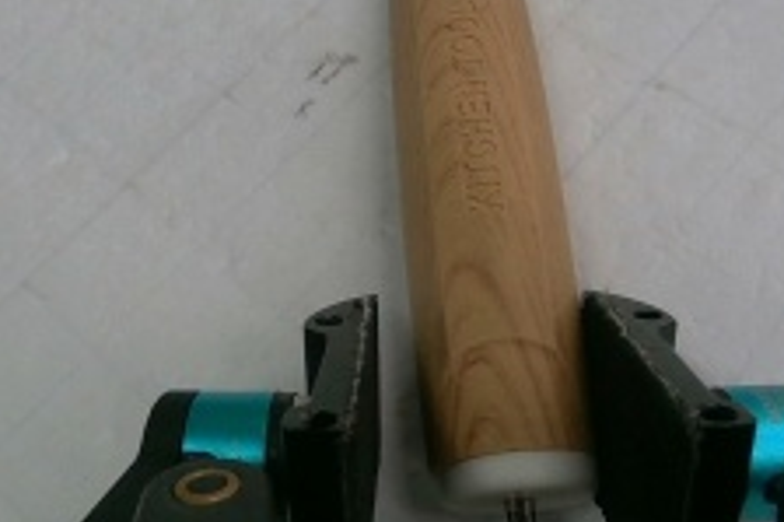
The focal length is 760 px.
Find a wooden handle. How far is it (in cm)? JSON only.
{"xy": [491, 282], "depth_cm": 9.8}
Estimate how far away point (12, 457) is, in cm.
11.5
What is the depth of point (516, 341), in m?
0.090
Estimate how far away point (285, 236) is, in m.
0.124
